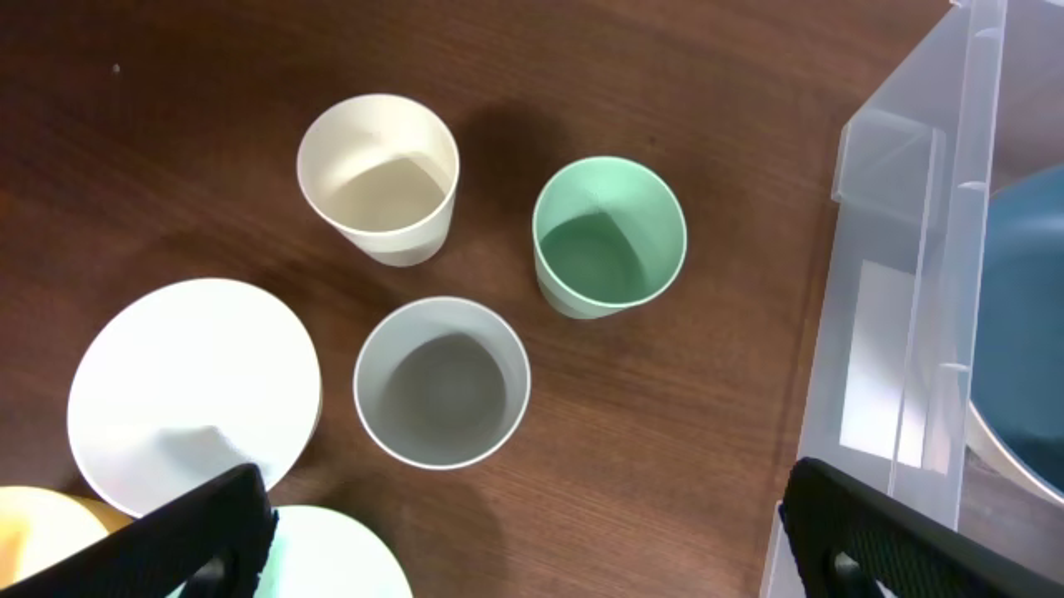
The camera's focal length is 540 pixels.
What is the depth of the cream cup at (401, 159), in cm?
29.9
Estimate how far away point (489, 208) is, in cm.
35.7
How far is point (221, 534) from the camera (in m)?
0.081
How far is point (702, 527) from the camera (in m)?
0.316
